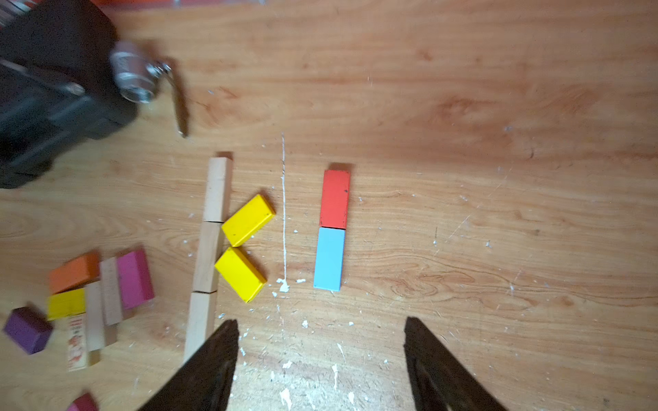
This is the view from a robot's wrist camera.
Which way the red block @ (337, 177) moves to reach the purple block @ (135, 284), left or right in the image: left.
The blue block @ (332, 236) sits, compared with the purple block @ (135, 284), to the right in the photo.
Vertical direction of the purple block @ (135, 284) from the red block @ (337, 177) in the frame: down
